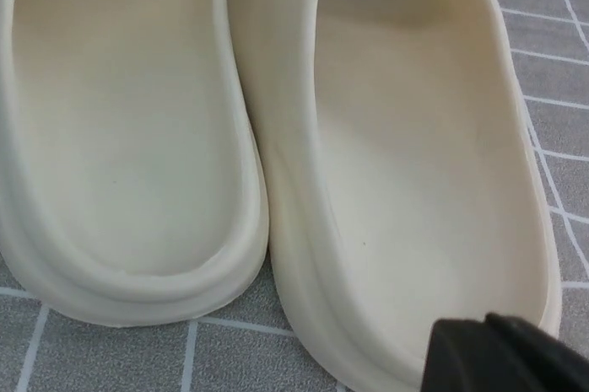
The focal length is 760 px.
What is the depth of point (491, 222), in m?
0.261
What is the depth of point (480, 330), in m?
0.109
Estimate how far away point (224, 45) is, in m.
0.279
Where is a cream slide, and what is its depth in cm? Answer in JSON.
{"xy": [413, 237], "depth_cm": 25.8}
